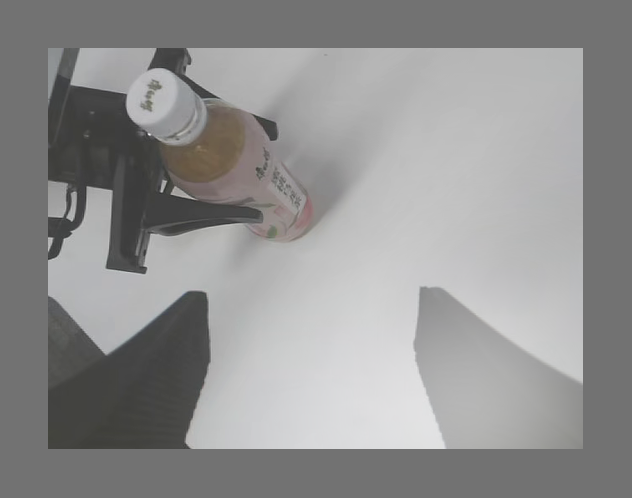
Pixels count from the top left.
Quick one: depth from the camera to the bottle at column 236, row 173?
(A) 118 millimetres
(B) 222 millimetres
B
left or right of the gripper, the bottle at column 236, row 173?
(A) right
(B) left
B
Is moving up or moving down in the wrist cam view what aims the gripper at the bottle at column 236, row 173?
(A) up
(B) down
A
